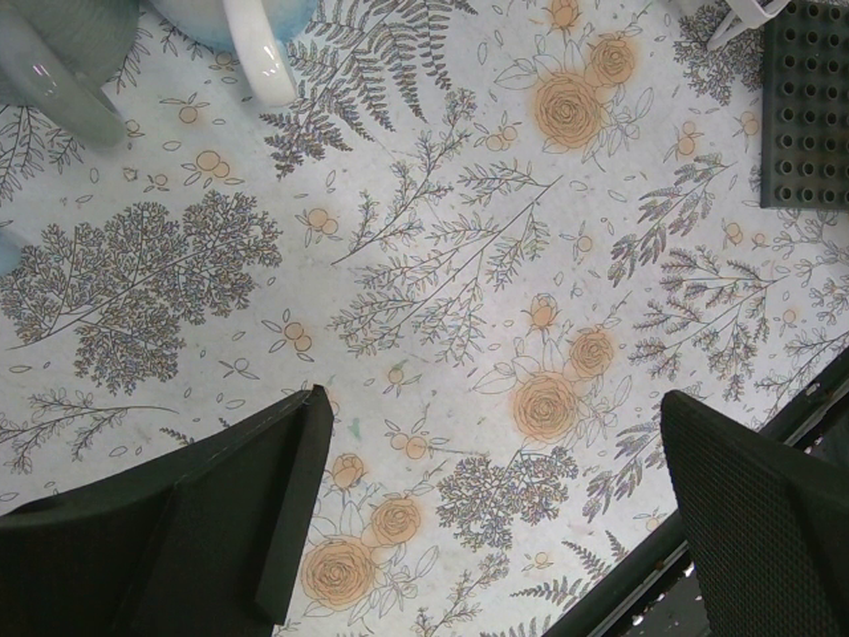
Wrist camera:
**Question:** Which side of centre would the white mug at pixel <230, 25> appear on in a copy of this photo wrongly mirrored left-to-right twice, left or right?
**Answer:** Left

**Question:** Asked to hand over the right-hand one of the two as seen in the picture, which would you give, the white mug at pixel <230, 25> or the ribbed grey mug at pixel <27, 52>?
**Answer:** The white mug

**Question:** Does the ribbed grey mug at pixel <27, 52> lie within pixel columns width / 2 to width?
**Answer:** No

